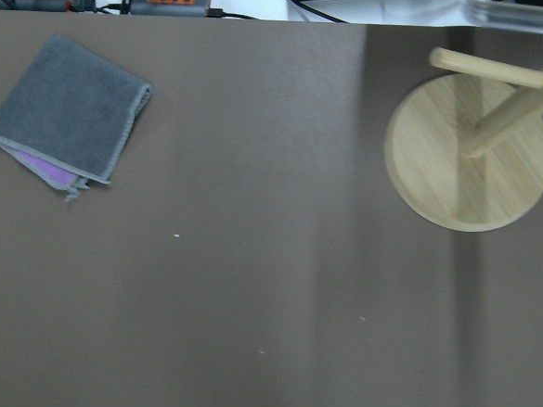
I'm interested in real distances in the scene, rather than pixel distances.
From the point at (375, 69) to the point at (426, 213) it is 149 millimeters.
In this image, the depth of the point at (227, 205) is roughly 396 millimeters.
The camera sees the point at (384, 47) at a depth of 426 millimeters.
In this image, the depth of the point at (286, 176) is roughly 401 millimeters.
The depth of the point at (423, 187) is 387 millimeters.
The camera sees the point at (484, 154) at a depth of 392 millimeters.
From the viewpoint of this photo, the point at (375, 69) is 421 millimeters away.
